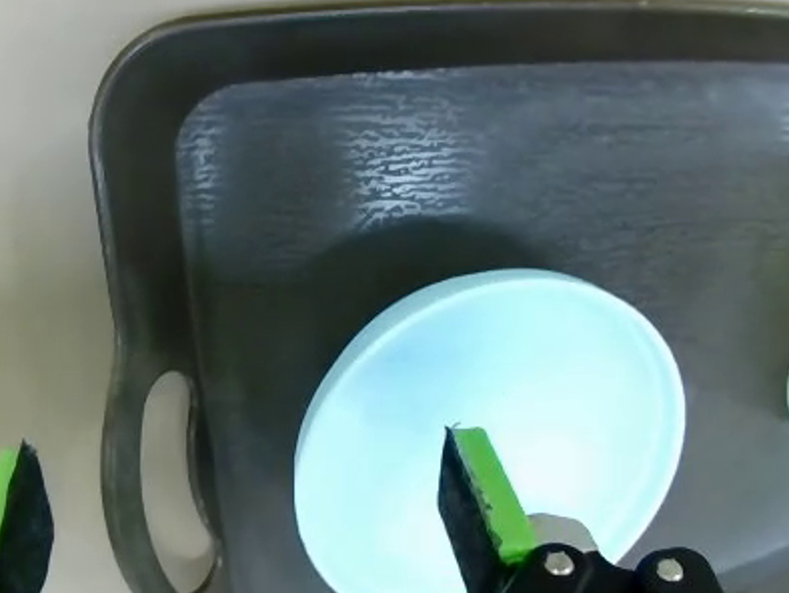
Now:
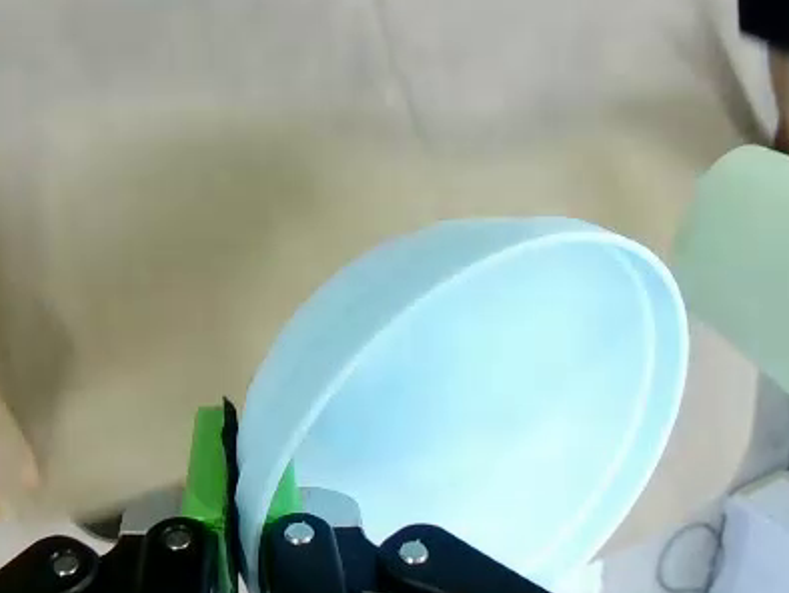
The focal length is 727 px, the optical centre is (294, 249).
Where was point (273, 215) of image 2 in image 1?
hidden
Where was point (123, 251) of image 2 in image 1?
hidden
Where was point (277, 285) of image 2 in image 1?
hidden
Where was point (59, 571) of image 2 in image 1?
on the gripper
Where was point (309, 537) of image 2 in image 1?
on the gripper
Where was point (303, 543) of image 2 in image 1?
on the gripper
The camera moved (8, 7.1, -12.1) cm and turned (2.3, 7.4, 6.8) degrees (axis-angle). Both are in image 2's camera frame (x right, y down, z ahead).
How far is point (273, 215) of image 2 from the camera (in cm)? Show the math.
Same point in image 1: hidden, so can't triangulate
Estimated depth ≈ 36.8 cm
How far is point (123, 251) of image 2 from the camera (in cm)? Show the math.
Same point in image 1: hidden, so can't triangulate
Estimated depth ≈ 34.9 cm
